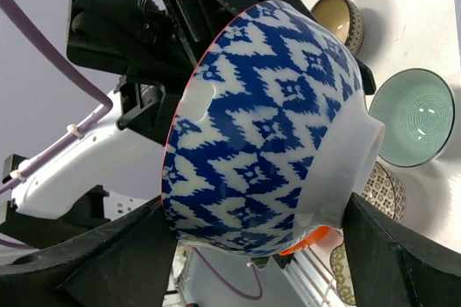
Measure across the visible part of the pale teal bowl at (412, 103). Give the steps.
Real size ~ 11.0 cm
Edges: (402, 71), (425, 162)
Size in pixels = sqrt((425 - 402)**2 + (162 - 71)**2) = 94 px
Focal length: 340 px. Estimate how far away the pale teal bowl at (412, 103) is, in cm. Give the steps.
Depth = focal length * real size / size in pixels = 340 * 11.0 / 94 = 39.8 cm
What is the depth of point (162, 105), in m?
0.303
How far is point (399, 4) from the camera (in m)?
0.471
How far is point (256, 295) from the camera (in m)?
0.748
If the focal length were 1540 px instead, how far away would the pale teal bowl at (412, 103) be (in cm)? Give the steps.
Depth = focal length * real size / size in pixels = 1540 * 11.0 / 94 = 180.2 cm
